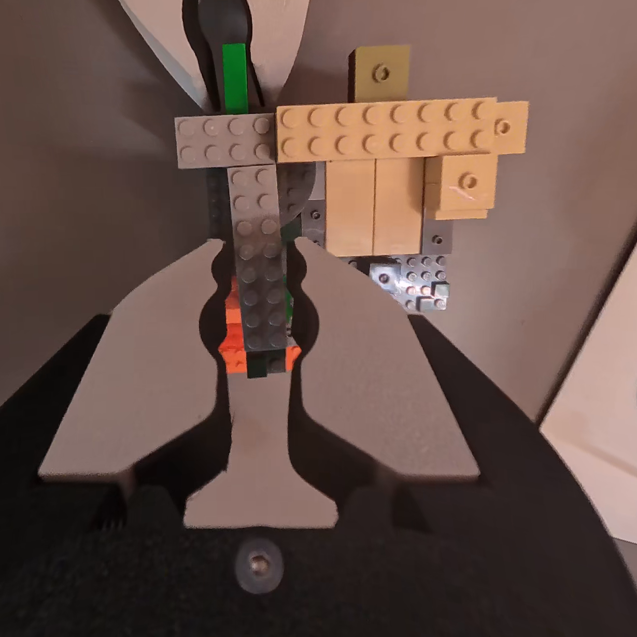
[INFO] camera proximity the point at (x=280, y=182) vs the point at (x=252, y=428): The point at (x=280, y=182).
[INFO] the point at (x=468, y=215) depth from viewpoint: 0.135 meters.
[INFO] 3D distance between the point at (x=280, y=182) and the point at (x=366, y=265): 0.070 meters.
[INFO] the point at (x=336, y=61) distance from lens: 0.198 meters.
